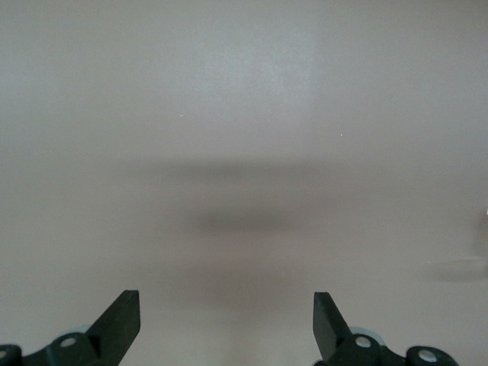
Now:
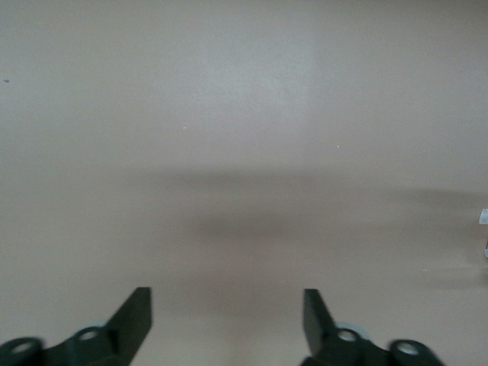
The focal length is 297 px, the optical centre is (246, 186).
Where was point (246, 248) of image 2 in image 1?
[246, 240]
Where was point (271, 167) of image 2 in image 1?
[272, 156]
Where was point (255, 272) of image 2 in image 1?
[256, 264]
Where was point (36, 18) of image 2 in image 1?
out of view
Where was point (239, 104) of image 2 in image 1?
[238, 90]
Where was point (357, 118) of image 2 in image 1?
[362, 105]
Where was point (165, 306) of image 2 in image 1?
[164, 300]
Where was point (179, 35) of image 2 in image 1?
[175, 17]
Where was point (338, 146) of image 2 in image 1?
[341, 134]
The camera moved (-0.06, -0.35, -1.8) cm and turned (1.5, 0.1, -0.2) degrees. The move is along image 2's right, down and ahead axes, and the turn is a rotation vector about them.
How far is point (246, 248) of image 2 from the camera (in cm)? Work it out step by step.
Same point in image 1: (246, 240)
Lens distortion: small
With the camera's turn undone = (246, 240) rotated by (-1.5, -0.1, 0.2) degrees = (245, 248)
Shift in x = 245 − 246 = -1 px, too small to triangulate
Depth ≈ 57.9 cm
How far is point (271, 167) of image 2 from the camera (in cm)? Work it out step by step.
Same point in image 1: (272, 156)
Lens distortion: small
With the camera's turn undone = (272, 156) rotated by (-1.5, -0.1, 0.2) degrees = (272, 164)
Shift in y = 164 − 167 = -3 px, too small to triangulate
Depth ≈ 54.2 cm
